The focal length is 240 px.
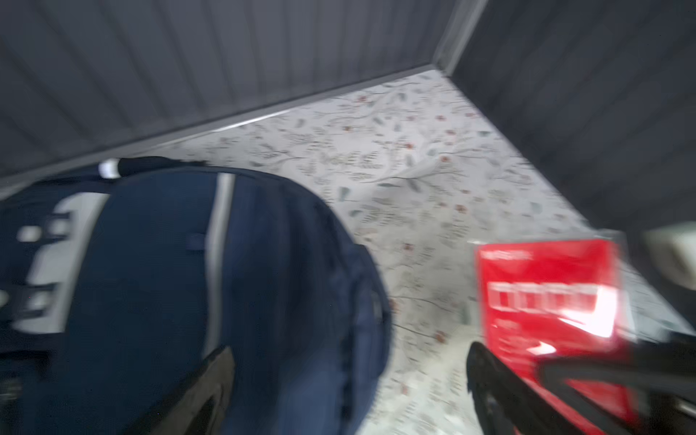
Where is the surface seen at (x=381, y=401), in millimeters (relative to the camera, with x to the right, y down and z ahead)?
(40, 207, 293)

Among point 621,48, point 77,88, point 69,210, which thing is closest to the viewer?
point 69,210

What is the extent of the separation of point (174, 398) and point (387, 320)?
236 millimetres

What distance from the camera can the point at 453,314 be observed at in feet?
1.147

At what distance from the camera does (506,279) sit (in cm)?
22.5

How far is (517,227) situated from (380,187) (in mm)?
251

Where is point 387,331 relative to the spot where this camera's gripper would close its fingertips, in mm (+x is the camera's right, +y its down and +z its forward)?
(44, 68, 177)

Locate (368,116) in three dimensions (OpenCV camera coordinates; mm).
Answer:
(42, -194, 505)

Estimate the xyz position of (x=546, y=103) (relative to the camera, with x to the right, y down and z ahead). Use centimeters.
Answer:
(40.5, -21.7, 49.7)

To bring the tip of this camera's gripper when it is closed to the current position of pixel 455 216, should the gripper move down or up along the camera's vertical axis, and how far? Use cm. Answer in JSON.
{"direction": "up", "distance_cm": 5.1}

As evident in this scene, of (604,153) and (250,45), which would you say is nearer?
(250,45)

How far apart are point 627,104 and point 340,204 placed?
49.7cm

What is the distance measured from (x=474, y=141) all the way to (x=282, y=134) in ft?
1.291

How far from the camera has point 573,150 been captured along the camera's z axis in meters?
0.484

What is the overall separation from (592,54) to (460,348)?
1.672ft

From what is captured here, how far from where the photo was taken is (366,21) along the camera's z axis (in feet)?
1.544

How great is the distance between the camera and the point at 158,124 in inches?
16.78

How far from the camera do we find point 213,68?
0.401 m

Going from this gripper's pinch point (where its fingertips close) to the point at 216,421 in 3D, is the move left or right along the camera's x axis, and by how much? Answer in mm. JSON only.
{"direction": "left", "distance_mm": 45}

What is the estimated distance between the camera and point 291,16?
401mm

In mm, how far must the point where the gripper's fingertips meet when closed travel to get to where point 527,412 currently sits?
57

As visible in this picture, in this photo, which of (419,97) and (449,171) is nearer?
(449,171)

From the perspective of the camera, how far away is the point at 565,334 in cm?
19.5

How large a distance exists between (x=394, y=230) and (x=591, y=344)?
0.249 metres

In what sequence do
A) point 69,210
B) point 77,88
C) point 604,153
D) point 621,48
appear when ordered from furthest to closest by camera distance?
1. point 604,153
2. point 621,48
3. point 77,88
4. point 69,210

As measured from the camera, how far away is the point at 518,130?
0.563m

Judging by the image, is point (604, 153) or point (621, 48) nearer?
point (621, 48)
